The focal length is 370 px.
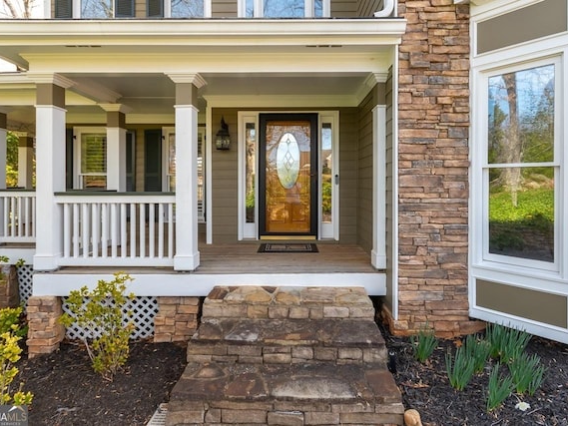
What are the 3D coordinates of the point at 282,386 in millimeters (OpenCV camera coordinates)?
(-14, 1204, 2529)

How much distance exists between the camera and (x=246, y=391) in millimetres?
2479

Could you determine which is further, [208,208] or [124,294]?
[208,208]

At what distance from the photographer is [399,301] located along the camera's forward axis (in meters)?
3.49

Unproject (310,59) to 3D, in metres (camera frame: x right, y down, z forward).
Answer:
(0.28, -1.59, 3.77)

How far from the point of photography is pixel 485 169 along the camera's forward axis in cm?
341

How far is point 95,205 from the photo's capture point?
3980 millimetres

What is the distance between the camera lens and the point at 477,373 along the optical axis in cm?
278

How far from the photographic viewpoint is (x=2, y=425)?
8.24ft

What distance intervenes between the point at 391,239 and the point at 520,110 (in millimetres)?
1607

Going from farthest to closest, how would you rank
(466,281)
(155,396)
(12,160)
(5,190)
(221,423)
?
1. (12,160)
2. (5,190)
3. (466,281)
4. (155,396)
5. (221,423)

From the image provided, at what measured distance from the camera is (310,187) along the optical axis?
223 inches

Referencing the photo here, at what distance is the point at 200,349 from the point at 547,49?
3.74 metres

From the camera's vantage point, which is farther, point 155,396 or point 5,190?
point 5,190

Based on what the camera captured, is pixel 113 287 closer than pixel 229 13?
Yes

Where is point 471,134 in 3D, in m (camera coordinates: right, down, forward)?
(1.76, -0.74, 3.43)

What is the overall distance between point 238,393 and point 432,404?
1.33 meters

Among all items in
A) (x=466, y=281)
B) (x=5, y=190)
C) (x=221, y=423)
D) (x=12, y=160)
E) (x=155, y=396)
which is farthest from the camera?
(x=12, y=160)

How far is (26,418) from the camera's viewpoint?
102 inches

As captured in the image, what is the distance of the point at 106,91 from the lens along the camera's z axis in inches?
195

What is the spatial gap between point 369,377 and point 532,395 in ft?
3.63

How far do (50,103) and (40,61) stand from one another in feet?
1.42

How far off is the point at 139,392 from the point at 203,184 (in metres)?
4.21
